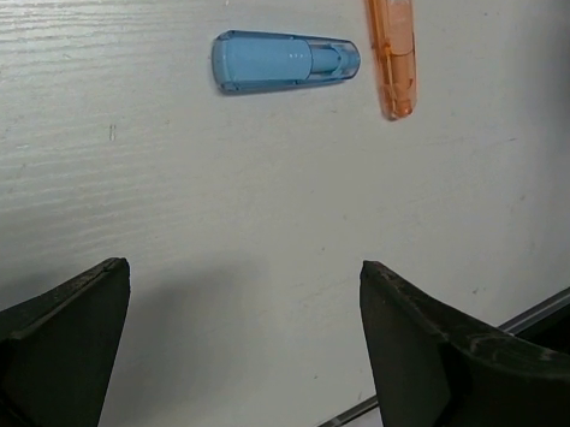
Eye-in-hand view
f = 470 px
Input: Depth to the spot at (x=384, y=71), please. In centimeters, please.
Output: 27.9 centimeters
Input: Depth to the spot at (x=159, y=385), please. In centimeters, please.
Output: 23.3 centimeters
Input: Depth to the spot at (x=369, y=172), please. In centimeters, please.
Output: 29.1 centimeters
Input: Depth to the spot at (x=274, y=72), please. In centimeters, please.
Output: 22.8 centimeters
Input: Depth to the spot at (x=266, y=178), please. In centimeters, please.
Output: 25.0 centimeters
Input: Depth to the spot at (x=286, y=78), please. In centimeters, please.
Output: 23.3 centimeters
